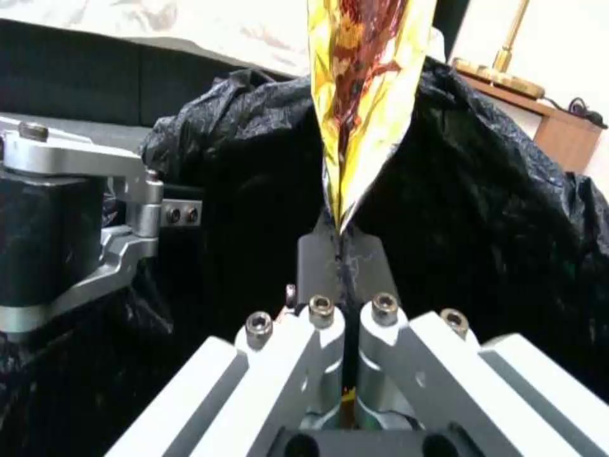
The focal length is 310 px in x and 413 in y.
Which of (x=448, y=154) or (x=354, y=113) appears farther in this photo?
(x=448, y=154)

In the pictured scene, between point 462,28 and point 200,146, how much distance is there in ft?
4.064

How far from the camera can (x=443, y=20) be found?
3.608 feet

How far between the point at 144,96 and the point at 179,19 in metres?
0.149

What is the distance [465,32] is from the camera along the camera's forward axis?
1092 millimetres

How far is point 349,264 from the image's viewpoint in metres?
0.112

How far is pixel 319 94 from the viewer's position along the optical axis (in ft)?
0.378

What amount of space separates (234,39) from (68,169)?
25.12 inches

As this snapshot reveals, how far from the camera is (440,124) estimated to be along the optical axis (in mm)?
163

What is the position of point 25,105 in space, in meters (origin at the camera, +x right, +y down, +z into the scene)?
(-0.515, -0.173, 0.566)

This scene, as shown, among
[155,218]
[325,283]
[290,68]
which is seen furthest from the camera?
[290,68]

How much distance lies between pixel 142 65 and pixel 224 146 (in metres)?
0.606

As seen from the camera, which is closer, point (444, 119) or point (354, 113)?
point (354, 113)

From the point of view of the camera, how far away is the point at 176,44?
2.067 ft

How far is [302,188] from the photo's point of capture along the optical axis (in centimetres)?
18.6

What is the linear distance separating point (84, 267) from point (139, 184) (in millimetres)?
31

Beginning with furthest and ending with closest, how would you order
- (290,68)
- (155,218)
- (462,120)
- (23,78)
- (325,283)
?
(290,68) > (23,78) > (462,120) > (155,218) > (325,283)

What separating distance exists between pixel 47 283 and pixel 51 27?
59.8 cm

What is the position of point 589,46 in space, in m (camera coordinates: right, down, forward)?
(0.761, -0.369, 0.828)

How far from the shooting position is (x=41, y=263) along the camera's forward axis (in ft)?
0.323

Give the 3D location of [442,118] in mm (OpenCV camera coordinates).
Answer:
(72, -44, 162)

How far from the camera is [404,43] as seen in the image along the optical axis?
0.109 m

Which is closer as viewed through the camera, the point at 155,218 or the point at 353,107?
the point at 353,107
